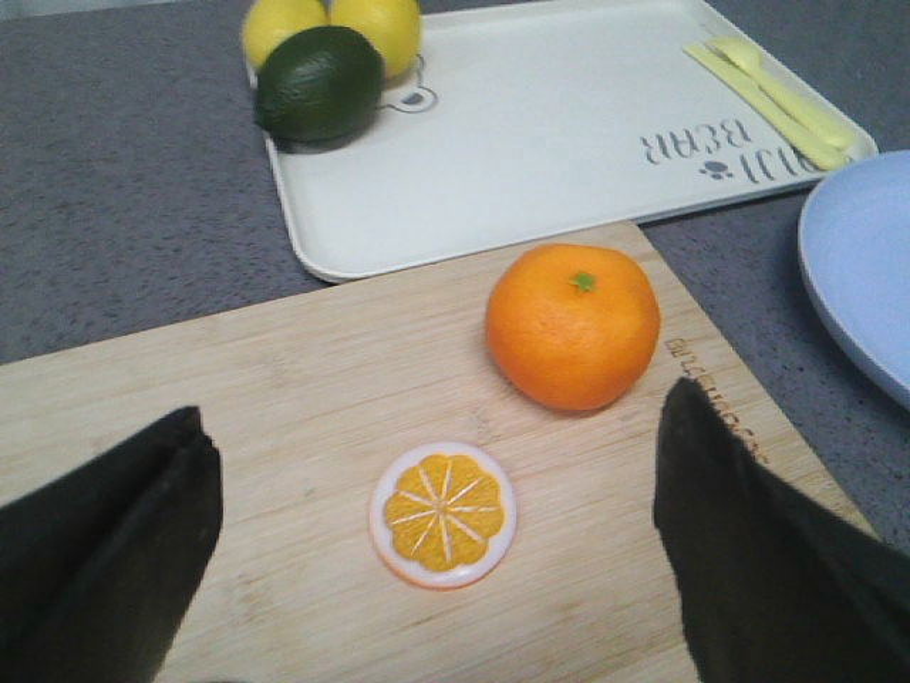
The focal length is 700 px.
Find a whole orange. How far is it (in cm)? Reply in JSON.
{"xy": [573, 313], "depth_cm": 27.6}
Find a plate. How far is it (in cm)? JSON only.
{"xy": [855, 221], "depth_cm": 40.3}
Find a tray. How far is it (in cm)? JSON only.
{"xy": [555, 117], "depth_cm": 47.8}
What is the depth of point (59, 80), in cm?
49.0
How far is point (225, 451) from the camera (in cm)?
28.7
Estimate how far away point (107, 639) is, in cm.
7.8
